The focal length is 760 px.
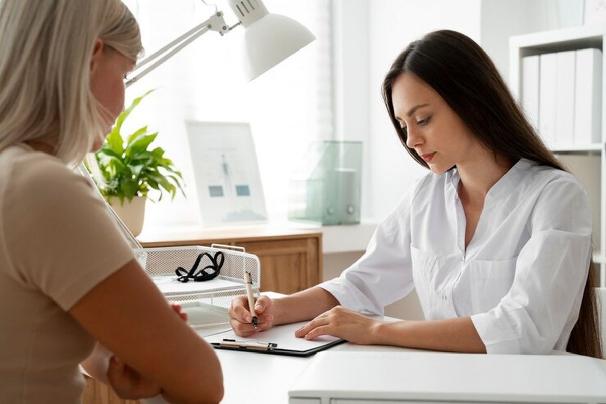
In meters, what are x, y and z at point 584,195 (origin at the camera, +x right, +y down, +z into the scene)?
(0.57, -0.01, 1.53)

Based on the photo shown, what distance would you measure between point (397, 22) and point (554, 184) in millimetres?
2142

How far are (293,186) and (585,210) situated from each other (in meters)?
1.97

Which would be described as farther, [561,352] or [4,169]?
[561,352]

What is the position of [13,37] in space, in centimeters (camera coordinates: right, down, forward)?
(-35, -20, 91)

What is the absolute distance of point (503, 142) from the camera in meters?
1.67

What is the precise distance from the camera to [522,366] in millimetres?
1039

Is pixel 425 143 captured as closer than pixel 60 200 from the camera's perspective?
No

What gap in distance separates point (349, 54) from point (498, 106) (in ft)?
6.93

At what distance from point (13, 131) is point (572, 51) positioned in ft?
7.58

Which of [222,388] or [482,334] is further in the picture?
[482,334]

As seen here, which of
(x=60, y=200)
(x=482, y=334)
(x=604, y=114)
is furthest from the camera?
(x=604, y=114)

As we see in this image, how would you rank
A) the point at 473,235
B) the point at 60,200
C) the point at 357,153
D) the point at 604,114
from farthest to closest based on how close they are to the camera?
the point at 357,153, the point at 604,114, the point at 473,235, the point at 60,200

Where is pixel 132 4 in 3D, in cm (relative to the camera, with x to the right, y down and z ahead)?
(-45, -53, 202)

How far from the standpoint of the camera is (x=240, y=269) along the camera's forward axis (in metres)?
1.73

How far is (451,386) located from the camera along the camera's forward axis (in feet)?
3.06

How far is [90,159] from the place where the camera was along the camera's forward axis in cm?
146

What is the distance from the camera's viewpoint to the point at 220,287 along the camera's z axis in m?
1.57

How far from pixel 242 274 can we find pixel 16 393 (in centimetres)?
88

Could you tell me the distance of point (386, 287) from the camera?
6.07ft

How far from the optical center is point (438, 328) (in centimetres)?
140

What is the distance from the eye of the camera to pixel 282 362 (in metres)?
1.31

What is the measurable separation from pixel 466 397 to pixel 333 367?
201 millimetres
